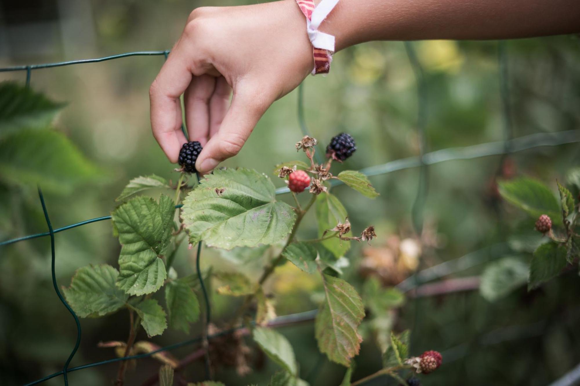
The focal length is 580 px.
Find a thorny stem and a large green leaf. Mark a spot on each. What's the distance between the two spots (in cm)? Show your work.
Thorny stem: pixel (276, 260), depth ≈ 39.7 cm
Large green leaf: pixel (236, 210), depth ≈ 34.2 cm
Offset across the image ≈ 4.2 cm
Depth offset = 39.7 − 34.2 = 5.5 cm
Distance = √(offset across the image² + depth offset²) = √(4.2² + 5.5²) = 6.9 cm
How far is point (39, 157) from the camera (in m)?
0.280
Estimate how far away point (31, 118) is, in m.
0.305
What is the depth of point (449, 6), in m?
0.395
